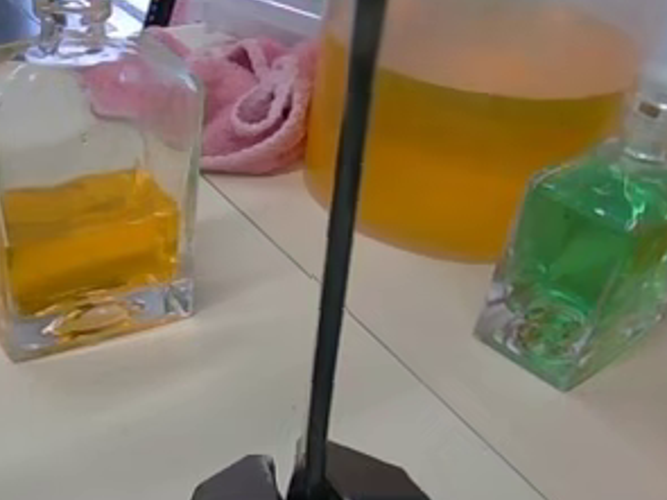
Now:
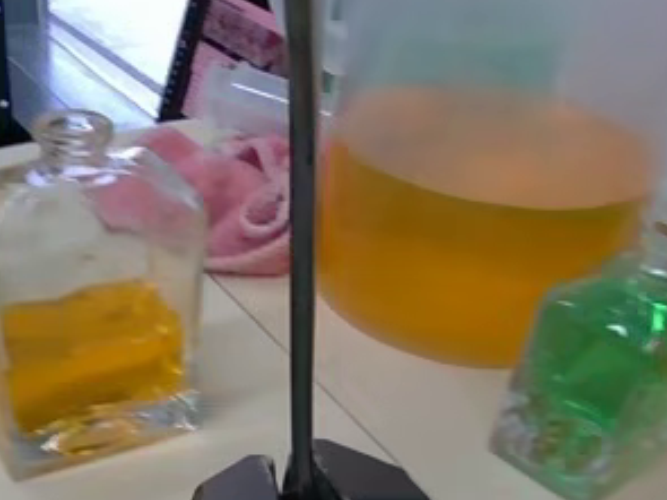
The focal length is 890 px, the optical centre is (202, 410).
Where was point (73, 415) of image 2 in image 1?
[70, 299]
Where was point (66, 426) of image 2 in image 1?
[64, 310]
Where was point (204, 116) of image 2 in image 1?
[193, 22]
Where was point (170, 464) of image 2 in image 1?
[164, 349]
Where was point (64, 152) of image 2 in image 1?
[63, 29]
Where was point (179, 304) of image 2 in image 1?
[175, 192]
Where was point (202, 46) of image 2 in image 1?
out of view
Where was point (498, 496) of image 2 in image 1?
[483, 379]
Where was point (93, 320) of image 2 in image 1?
[92, 200]
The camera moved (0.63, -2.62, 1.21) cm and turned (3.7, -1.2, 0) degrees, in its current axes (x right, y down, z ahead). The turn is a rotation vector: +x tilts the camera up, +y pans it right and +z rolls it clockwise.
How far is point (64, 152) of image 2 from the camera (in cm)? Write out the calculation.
In image 1: (63, 29)
Lens distortion: small
Without the rotation = (63, 29) rotated by (-3.7, 1.2, 0) degrees = (85, 96)
Shift in y = 96 - 152 = -56 px
Pixels from centre = 96 - 410 = -314 px
Depth = (focal length · move down - pixels from centre · move ahead) / shift = (890 · (-2.62) - (-314) · 1.21) / (-56) = (-2331.8 - (-379.94)) / (-56) = -1951.86 / (-56) = 34.9 cm
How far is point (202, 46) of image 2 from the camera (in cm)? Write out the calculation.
In image 1: out of view, so can't triangulate
Depth by eye ≈ 109.2 cm
